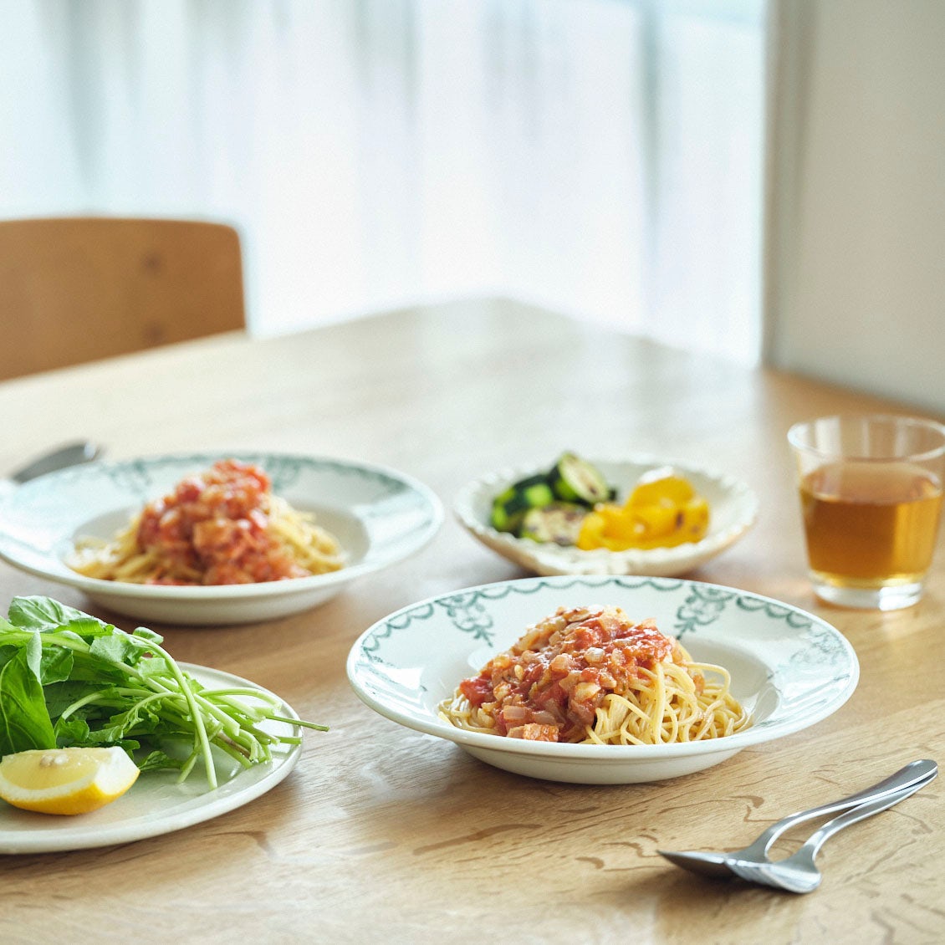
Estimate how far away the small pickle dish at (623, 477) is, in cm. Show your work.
Edges: (454, 510), (757, 513)
Actual size: about 15.9 cm
Size in pixels = sqrt((757 - 454)^2 + (513 - 510)^2) = 303 px
Focal length: about 2610 px
Depth = focal length * actual size / size in pixels = 2610 * 15.9 / 303 = 137.0 cm
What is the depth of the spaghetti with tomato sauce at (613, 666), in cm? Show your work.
Edges: (438, 707), (742, 707)
Actual size: about 13.5 cm
Size in pixels = 742 - 438 = 304 px
Depth = focal length * actual size / size in pixels = 2610 * 13.5 / 304 = 115.9 cm
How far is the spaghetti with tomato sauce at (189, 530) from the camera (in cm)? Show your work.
Edges: (68, 559), (334, 538)
Actual size: about 13.8 cm
Size in pixels = sqrt((334 - 68)^2 + (559 - 538)^2) = 267 px
Depth = focal length * actual size / size in pixels = 2610 * 13.8 / 267 = 134.9 cm
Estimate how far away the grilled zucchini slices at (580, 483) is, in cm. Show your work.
Edges: (555, 462), (609, 500)
Actual size: about 3.6 cm
Size in pixels = sqrt((609 - 555)^2 + (500 - 462)^2) = 66 px
Depth = focal length * actual size / size in pixels = 2610 * 3.6 / 66 = 142.4 cm
